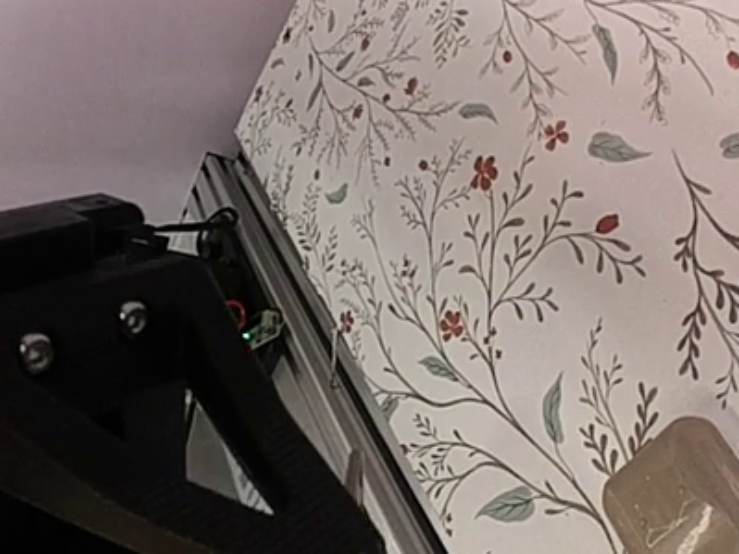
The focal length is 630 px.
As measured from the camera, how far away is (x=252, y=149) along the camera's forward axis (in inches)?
22.20

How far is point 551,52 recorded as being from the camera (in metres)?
0.287

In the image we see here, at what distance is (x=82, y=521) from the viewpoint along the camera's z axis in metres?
0.082

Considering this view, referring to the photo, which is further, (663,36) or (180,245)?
(180,245)

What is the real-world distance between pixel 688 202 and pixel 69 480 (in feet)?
0.717

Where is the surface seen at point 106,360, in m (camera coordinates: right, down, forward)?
(-0.047, 0.015, 0.106)

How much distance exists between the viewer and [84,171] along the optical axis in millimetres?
617

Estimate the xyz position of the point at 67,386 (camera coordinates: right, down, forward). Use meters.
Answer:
(-0.053, 0.019, 0.100)

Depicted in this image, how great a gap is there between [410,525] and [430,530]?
15mm

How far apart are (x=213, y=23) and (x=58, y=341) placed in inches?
22.33

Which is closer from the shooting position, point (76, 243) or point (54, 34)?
point (76, 243)

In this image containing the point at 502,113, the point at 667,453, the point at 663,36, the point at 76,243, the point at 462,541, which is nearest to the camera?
the point at 76,243

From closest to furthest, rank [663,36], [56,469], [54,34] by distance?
1. [56,469]
2. [663,36]
3. [54,34]

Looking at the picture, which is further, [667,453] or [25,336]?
[667,453]

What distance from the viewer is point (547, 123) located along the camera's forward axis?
0.281 meters

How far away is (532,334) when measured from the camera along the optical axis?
0.265 metres

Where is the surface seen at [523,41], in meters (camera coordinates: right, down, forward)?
(0.079, -0.121, 0.304)

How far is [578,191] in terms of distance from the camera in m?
0.259

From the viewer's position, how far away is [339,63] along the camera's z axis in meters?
0.461

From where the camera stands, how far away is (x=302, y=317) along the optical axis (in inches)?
16.91

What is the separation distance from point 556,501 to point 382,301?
159mm

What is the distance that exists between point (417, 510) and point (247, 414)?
22.4 centimetres

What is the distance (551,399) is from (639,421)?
0.044m
